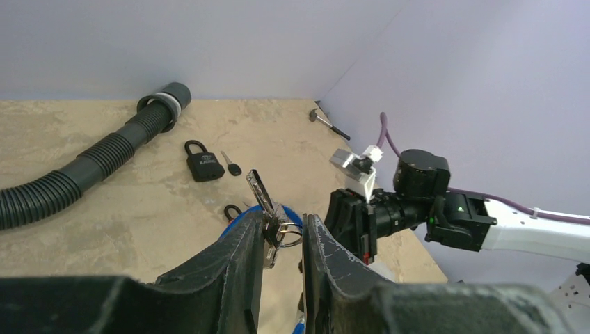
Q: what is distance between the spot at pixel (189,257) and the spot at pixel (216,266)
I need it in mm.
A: About 412 mm
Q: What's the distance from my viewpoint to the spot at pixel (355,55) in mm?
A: About 945 mm
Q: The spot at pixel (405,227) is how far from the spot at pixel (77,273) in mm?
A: About 435 mm
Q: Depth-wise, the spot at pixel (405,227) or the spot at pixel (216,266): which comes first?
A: The spot at pixel (216,266)
